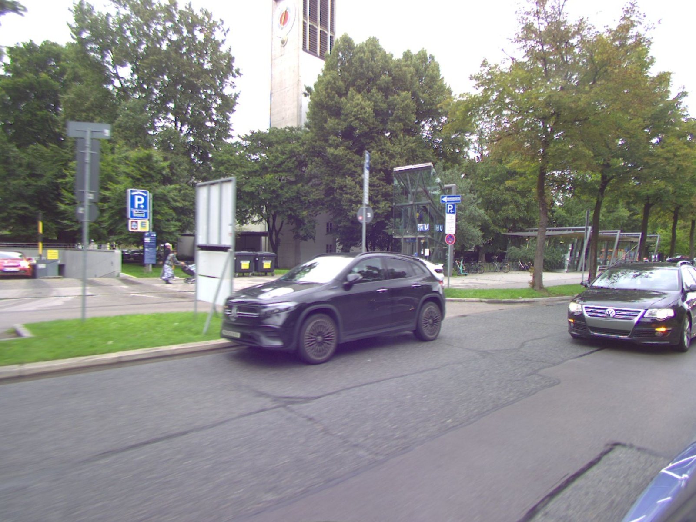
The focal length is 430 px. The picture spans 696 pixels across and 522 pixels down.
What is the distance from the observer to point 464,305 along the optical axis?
14129 mm

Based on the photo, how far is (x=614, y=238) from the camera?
181 ft

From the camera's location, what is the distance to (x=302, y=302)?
5.96 metres

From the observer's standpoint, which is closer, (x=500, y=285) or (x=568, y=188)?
(x=500, y=285)

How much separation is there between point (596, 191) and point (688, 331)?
1568cm

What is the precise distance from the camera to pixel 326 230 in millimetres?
46265

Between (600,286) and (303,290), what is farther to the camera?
(600,286)

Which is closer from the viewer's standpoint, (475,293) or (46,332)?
(46,332)

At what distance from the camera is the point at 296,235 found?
1692 inches

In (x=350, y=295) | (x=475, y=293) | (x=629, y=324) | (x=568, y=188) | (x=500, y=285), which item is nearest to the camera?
(x=350, y=295)

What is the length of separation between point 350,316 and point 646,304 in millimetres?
4902

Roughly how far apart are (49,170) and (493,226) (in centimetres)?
4113

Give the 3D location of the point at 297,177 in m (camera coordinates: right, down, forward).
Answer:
(-4.57, -7.26, 38.93)

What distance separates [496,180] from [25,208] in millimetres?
45731

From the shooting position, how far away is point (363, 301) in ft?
22.4

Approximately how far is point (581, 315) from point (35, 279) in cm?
1931

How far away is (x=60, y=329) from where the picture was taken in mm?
7252

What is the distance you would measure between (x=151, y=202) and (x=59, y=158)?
2635cm

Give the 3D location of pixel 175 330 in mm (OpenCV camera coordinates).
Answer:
(-3180, 1239, 7846)

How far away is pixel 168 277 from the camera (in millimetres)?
18685

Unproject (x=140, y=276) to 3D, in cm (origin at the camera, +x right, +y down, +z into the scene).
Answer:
(-1023, 70, 2079)

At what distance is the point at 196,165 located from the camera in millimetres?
39850

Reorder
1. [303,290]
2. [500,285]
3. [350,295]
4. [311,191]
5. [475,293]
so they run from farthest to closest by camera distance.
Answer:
[311,191]
[500,285]
[475,293]
[350,295]
[303,290]
